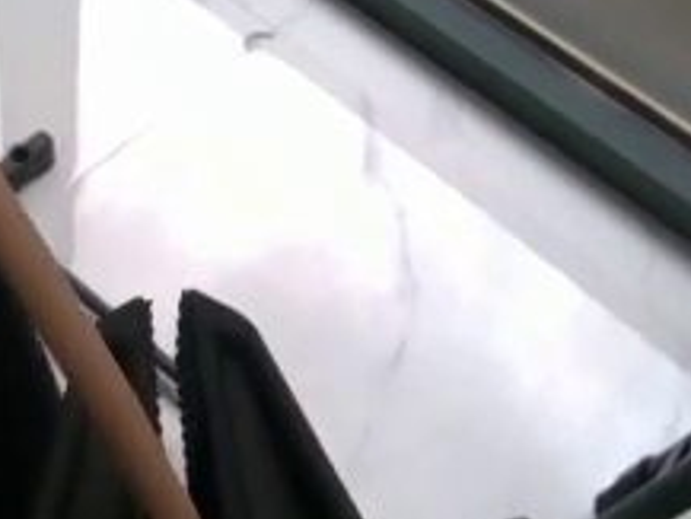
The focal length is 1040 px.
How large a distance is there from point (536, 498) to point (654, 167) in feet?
1.55

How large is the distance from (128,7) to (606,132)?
658mm

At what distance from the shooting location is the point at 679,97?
1461 mm

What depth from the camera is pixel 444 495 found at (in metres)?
1.20

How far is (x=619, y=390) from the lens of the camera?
1.33m

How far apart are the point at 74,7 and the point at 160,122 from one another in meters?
0.23

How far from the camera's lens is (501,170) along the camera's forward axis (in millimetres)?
1467

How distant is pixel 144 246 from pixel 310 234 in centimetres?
21.1

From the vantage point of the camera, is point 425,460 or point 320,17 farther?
point 320,17

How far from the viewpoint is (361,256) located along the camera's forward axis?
4.408 ft

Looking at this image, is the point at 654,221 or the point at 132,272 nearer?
the point at 132,272

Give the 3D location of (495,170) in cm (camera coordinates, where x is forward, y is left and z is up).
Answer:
(146.4, -18.5, 11.4)

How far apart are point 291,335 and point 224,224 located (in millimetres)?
174

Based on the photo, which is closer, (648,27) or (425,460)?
(425,460)

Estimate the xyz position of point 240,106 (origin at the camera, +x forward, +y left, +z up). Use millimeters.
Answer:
(1426, 144, 206)

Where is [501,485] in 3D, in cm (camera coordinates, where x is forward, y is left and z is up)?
(122.4, -16.9, -25.6)

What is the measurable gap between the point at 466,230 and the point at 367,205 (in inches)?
5.02

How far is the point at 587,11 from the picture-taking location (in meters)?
1.46

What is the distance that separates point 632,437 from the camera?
4.259ft

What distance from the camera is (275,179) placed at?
1.37m

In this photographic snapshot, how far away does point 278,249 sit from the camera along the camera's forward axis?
1.32 metres
